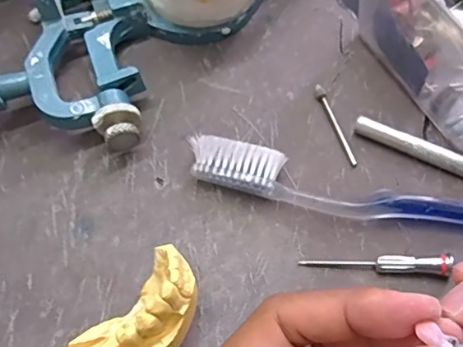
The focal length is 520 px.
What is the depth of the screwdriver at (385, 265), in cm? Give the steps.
Opposite edges: (298, 265), (453, 265)
Real span across the line of sight: about 6.2 cm
Apparent span = 453 - 298 = 155 px
Distance = focal length * real span / apparent span = 520 * 6.2 / 155 = 20.8 cm
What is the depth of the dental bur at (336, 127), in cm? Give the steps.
Opposite edges: (315, 85), (356, 166)
Real span across the line of sight: about 4.1 cm
Apparent span = sqrt((356 - 315)^2 + (166 - 85)^2) = 91 px
Distance = focal length * real span / apparent span = 520 * 4.1 / 91 = 23.4 cm
